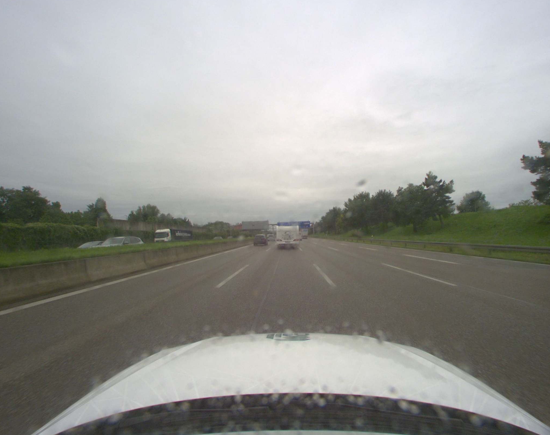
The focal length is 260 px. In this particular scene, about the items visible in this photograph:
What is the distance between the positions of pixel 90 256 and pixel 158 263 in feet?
13.6

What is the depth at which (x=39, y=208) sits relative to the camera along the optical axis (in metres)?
56.5

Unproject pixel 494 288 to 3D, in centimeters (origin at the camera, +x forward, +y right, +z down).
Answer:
(679, 596, 191)

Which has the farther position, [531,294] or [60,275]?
[60,275]

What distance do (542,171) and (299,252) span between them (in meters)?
26.1

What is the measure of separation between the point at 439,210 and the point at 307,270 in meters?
39.9

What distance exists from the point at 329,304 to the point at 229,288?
10.8 feet

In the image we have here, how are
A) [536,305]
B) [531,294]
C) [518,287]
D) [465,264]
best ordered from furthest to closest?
1. [465,264]
2. [518,287]
3. [531,294]
4. [536,305]

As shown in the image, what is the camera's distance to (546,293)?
6.15 m

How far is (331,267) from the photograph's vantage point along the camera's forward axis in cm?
1197

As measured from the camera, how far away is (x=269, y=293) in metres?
6.82

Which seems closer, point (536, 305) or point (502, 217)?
point (536, 305)

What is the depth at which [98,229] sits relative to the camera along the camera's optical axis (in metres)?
50.2

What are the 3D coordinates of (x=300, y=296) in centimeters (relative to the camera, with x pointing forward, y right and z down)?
(644, 65, 196)

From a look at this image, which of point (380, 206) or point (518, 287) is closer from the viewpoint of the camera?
point (518, 287)

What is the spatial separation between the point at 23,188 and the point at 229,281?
225ft

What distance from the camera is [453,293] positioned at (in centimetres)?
642

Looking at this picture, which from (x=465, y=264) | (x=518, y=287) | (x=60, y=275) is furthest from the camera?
(x=465, y=264)

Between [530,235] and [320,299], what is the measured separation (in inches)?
1116

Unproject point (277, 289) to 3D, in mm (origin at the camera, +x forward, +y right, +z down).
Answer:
(7362, 74, 2027)

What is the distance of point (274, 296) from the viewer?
21.0ft

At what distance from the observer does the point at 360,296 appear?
6.28 m

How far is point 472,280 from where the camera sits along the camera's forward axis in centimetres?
807
